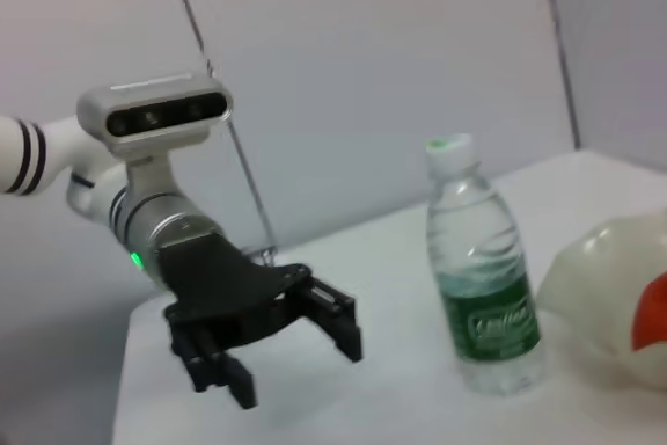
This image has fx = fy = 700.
- Along its longest axis, how long is the bottle located at (486, 281)? Tell me briefly.
- Roughly 18 centimetres.
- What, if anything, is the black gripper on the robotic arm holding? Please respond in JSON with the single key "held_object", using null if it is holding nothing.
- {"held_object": null}
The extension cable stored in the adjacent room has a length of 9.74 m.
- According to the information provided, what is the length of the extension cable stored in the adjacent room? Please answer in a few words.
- 9.74 m
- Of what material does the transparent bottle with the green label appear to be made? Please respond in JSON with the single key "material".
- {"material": "plastic"}
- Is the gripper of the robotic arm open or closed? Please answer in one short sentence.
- The gripper is open.
- open gripper how much for the bottle located at (486, 281)? Tell me briefly.
- Approximately 6 centimetres.
